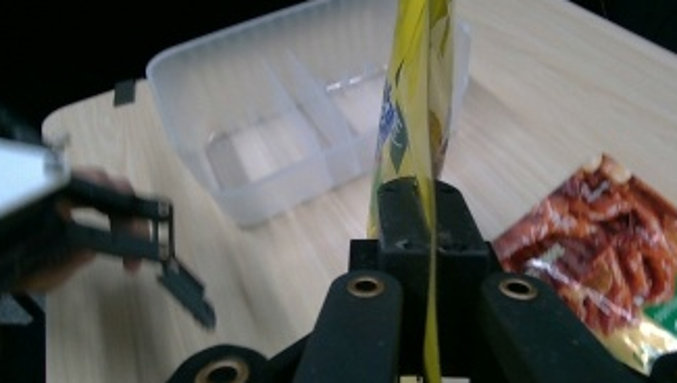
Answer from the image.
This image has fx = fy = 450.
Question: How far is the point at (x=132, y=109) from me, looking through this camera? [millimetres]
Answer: The point at (x=132, y=109) sits about 497 millimetres away.

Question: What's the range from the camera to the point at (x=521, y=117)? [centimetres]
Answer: Around 40 centimetres.

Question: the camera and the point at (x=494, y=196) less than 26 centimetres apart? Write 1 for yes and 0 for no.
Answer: 0

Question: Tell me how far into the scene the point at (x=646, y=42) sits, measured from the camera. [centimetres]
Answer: 45 centimetres or so.

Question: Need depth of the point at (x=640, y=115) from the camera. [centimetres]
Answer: The depth is 38 centimetres.

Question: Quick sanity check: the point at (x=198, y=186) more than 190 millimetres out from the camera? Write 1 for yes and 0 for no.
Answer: 1

